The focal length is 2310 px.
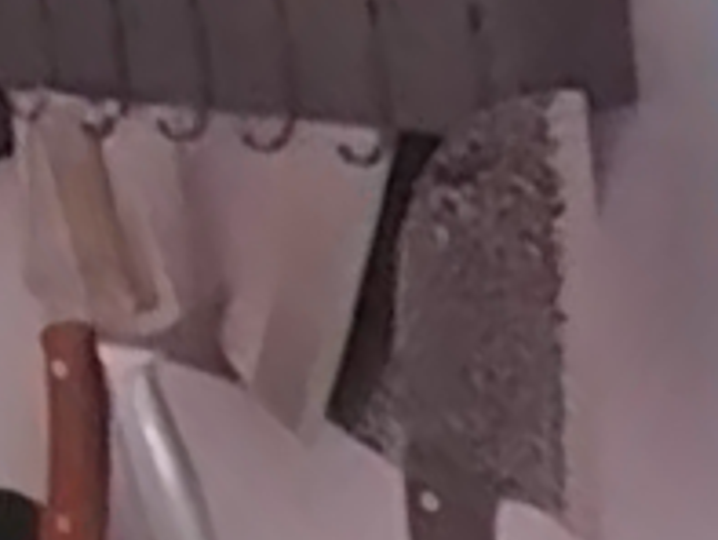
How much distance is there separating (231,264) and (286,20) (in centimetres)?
10.6

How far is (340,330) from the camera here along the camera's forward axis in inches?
30.51

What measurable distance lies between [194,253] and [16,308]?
0.398ft

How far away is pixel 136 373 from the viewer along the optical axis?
0.823 m

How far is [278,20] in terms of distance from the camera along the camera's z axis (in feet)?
2.402

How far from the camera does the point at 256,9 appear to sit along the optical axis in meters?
0.739

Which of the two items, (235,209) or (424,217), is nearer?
(424,217)

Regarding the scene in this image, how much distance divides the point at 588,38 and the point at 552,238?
0.227 feet

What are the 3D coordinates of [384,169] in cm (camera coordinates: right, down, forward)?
(0.8, -3.1, 72.0)

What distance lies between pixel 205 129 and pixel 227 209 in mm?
29

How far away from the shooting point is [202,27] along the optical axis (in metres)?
0.762

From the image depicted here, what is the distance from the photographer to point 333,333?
2.552 ft

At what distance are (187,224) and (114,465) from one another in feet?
0.377

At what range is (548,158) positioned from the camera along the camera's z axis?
25.45 inches

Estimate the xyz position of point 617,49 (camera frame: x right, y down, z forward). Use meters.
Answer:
(0.078, -0.066, 0.698)

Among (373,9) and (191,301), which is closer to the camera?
(373,9)

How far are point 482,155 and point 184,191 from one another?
163mm

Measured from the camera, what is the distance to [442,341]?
27.79 inches

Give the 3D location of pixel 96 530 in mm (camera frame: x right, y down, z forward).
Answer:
(-102, 101, 891)

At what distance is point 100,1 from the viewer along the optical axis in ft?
2.709
